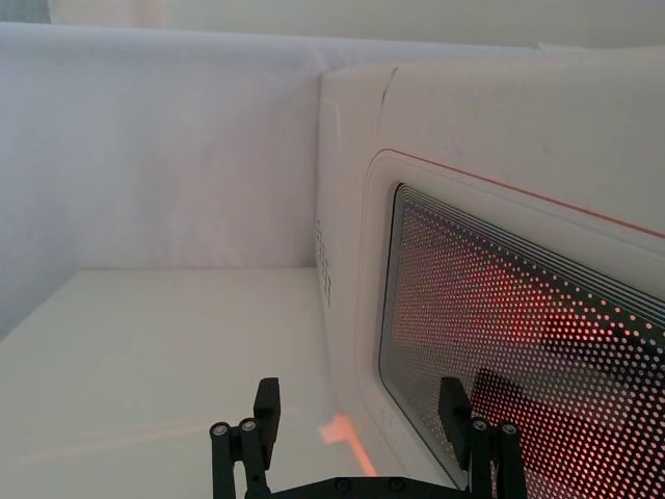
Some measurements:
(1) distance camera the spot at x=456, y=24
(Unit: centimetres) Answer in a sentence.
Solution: The camera sees the spot at x=456, y=24 at a depth of 59.8 cm.
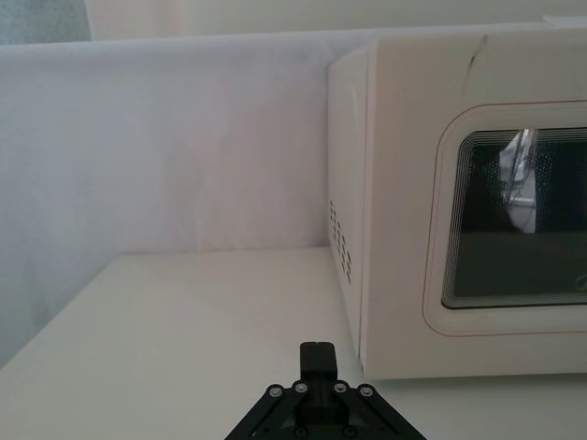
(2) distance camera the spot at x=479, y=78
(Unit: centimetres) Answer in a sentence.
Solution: The camera sees the spot at x=479, y=78 at a depth of 20.4 cm.
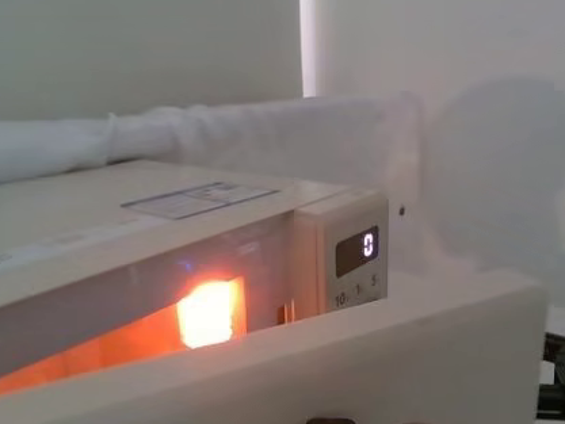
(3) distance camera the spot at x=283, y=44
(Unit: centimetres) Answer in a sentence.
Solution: The camera sees the spot at x=283, y=44 at a depth of 98.2 cm.
